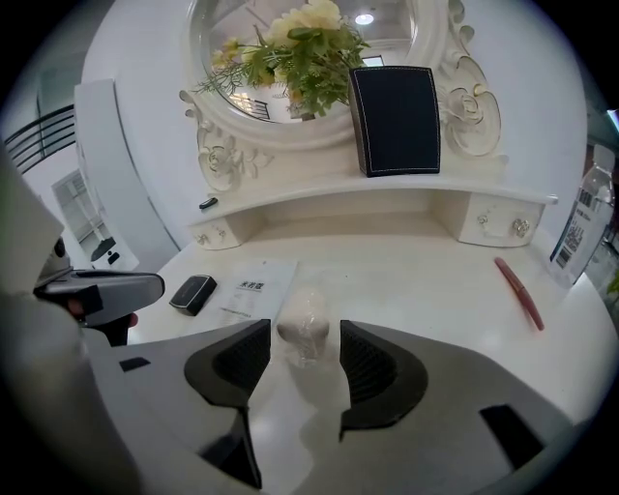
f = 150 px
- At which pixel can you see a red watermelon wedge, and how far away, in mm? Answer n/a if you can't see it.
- n/a
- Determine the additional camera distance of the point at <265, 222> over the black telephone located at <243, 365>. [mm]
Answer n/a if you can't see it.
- n/a
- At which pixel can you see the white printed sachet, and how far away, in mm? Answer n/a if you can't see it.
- <259, 286>, 181 mm
